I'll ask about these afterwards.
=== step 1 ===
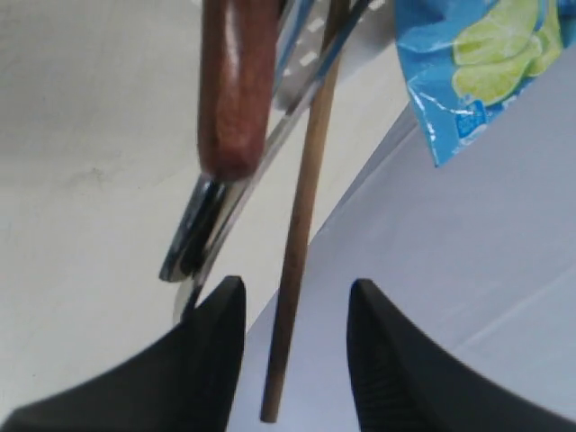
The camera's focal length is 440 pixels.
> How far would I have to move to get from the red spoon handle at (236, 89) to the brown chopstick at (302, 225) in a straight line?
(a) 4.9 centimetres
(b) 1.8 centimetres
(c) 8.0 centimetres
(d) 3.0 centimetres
a
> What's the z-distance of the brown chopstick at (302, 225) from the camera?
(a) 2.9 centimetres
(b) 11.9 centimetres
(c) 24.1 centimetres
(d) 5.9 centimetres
b
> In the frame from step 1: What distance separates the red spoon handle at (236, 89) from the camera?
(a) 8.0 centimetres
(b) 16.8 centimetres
a
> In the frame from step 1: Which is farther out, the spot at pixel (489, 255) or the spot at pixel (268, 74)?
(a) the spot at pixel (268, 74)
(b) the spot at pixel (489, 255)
b
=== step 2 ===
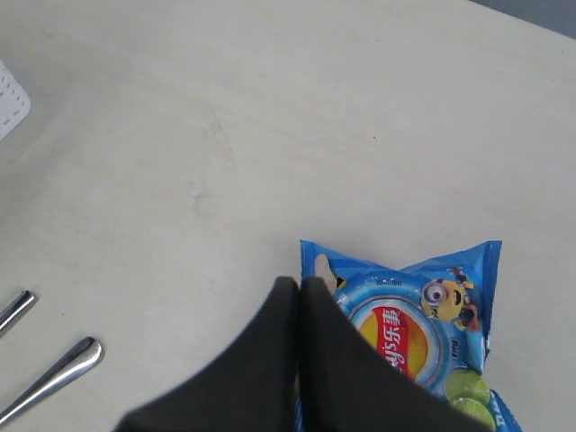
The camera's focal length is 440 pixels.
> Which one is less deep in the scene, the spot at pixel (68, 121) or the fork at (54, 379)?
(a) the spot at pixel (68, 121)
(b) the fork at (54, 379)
b
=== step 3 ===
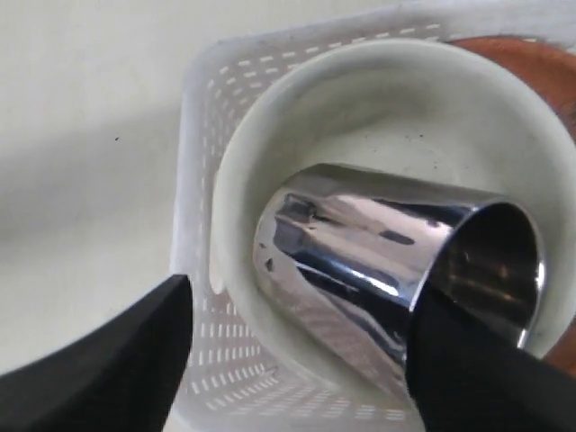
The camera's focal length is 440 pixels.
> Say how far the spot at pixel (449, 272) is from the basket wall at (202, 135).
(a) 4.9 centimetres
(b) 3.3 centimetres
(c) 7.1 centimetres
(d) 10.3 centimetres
d
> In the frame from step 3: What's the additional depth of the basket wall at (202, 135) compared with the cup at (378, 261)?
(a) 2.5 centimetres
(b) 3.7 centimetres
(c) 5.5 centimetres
c
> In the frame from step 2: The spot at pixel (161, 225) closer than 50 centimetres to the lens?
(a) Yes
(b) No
a
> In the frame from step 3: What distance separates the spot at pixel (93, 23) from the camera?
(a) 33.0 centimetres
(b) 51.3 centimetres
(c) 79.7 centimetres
a
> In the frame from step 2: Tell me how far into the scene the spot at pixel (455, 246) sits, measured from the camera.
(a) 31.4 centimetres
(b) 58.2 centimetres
a
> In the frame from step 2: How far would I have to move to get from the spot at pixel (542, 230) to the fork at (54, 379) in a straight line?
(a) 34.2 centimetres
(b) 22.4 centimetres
a
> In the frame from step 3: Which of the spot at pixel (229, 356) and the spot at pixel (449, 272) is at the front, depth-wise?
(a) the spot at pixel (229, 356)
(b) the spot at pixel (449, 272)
b
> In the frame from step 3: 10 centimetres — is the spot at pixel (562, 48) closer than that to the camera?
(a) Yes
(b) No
b
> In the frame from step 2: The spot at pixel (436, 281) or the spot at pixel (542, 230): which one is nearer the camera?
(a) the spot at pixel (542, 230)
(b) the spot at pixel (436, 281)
b
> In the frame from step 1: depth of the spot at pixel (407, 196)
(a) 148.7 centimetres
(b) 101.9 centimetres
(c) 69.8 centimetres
c
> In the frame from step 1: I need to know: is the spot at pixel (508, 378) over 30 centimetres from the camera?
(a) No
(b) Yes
b
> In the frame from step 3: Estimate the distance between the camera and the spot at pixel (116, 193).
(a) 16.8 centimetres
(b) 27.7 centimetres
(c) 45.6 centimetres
b
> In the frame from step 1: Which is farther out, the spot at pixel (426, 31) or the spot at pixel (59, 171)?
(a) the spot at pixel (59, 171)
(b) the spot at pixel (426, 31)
a
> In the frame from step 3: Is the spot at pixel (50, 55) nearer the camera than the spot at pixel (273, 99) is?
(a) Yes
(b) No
b
